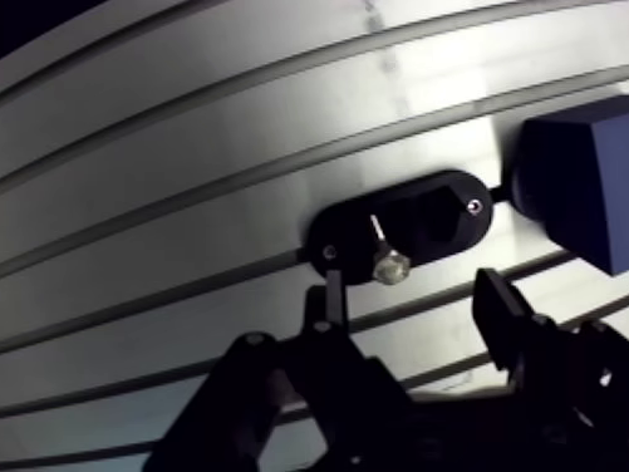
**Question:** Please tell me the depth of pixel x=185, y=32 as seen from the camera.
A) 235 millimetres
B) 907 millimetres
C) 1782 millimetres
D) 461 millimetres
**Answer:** A)

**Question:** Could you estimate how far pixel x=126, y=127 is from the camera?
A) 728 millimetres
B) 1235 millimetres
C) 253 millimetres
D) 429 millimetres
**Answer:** C)

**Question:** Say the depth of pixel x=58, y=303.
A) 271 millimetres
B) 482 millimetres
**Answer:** A)

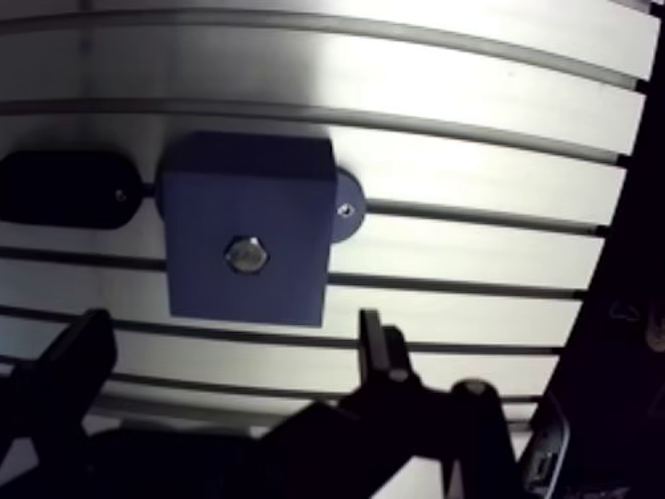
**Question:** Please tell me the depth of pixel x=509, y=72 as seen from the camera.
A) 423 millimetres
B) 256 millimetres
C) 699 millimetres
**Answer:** B)

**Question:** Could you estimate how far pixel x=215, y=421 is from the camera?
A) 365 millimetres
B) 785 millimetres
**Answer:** A)

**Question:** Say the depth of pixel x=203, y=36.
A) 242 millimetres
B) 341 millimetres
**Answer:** A)

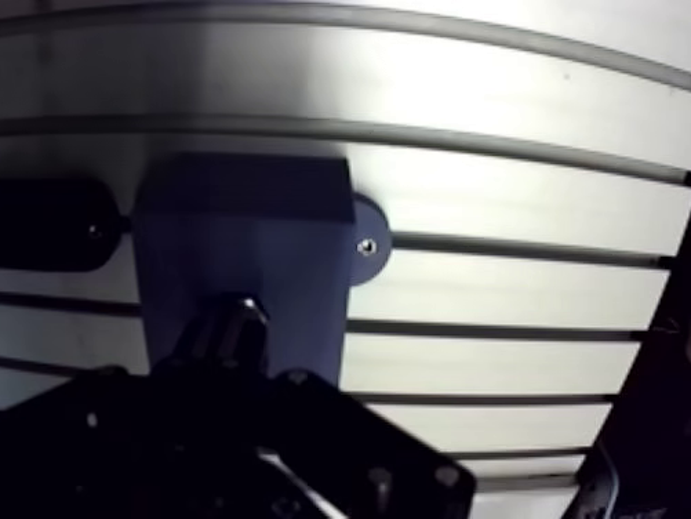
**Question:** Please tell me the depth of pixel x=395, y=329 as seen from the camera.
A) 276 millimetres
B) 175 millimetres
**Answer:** A)

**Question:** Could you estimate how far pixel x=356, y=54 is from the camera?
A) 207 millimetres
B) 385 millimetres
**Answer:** A)

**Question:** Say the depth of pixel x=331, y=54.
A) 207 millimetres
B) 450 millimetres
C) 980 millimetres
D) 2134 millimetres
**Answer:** A)

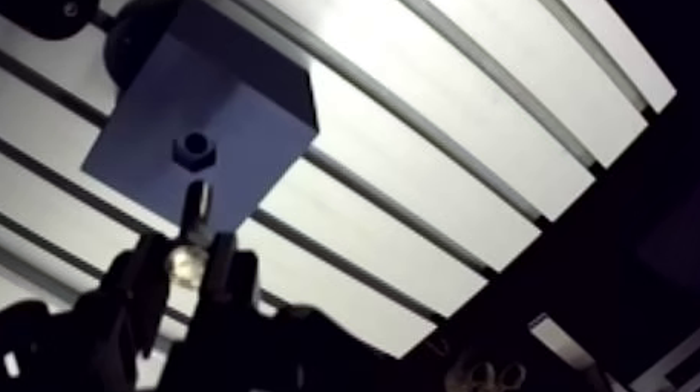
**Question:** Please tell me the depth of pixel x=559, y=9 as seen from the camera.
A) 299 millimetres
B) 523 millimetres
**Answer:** A)

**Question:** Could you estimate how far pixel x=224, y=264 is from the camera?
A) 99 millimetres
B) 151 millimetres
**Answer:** B)

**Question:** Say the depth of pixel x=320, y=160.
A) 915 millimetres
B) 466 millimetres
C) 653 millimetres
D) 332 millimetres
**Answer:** D)

